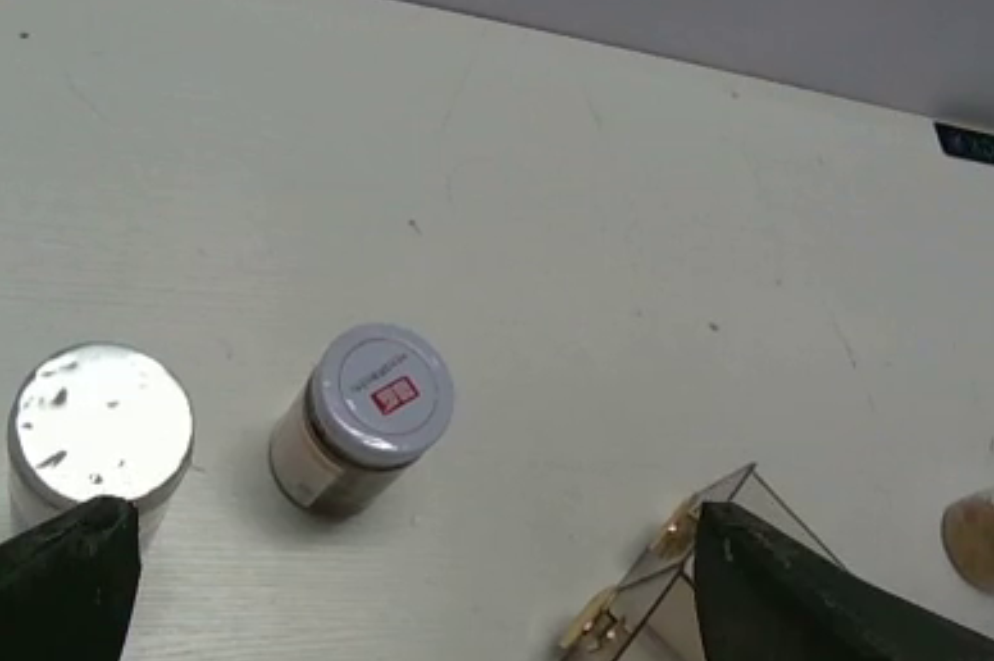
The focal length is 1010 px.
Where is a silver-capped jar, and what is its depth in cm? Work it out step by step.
Location: (98, 426)
Opposite edges: (7, 430), (191, 449)
Size in the image = √((191 - 7)² + (449 - 430)²) = 185 px
Actual size ≈ 5.7 cm
Distance = focal length × actual size / size in the image = 1010 × 5.7 / 185 = 31.1 cm
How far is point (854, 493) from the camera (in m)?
0.639
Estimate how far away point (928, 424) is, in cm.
68.9
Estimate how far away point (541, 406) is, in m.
0.575
